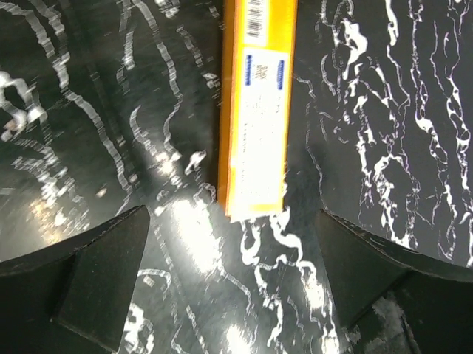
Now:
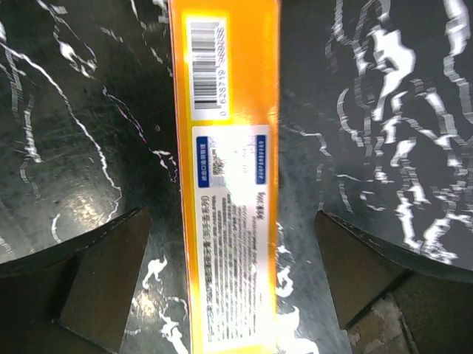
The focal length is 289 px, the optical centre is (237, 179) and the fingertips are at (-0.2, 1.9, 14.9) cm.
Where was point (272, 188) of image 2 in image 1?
[286, 95]
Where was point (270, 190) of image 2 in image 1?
[285, 96]
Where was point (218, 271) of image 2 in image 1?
[249, 145]
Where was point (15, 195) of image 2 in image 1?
[111, 90]
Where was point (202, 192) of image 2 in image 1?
[245, 89]
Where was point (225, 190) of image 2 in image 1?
[259, 91]
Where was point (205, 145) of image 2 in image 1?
[249, 60]
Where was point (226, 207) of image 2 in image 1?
[258, 102]
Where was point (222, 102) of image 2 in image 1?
[261, 35]
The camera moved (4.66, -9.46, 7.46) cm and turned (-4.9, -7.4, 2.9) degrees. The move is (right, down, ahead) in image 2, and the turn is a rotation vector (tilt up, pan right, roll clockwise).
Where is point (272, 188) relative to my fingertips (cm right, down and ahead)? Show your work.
Same point in image 1: (286, 95)
Lens distortion: small
Without the rotation = (286, 95) rotated by (4.9, 7.4, -2.9) degrees = (322, 61)
Disparity in y = 61 − 188 = -127 px
Pixels from centre = 61 − 179 = -118 px
Depth = (focal length × move down − pixels from centre × move ahead) / disparity = (289 × (-9.46) − (-118) × 7.46) / (-127) = (-2733.94 − (-880.28)) / (-127) = -1853.66 / (-127) = 14.6 cm
Right of the camera = (x − centre x) × depth / focal length = (272 − 237) × 14.6 / 289 = 1.8 cm
Down from the camera = (y − centre y) × depth / focal length = (188 − 179) × 14.6 / 289 = 0.5 cm
Offset = (right, down, depth) − fingertips = (1.8, 0.5, 14.6) − (-0.2, 1.9, 14.9) = (2.0, -1.4, -0.3) cm
Between the fingers? maybe
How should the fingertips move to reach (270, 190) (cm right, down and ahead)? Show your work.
Same point in image 1: (285, 96)
Lens distortion: small
Without the rotation = (285, 96) rotated by (4.9, 7.4, -2.9) degrees = (321, 62)
Disparity in y = 62 − 190 = -128 px
Pixels from centre = 62 − 179 = -117 px
Depth = (focal length × move down − pixels from centre × move ahead) / disparity = (289 × (-9.46) − (-117) × 7.46) / (-128) = (-2733.94 − (-872.82)) / (-128) = -1861.12 / (-128) = 14.5 cm
Right of the camera = (x − centre x) × depth / focal length = (270 − 237) × 14.5 / 289 = 1.7 cm
Down from the camera = (y − centre y) × depth / focal length = (190 − 179) × 14.5 / 289 = 0.6 cm
Offset = (right, down, depth) − fingertips = (1.7, 0.6, 14.5) − (-0.2, 1.9, 14.9) = (1.9, -1.3, -0.4) cm
Between the fingers? maybe
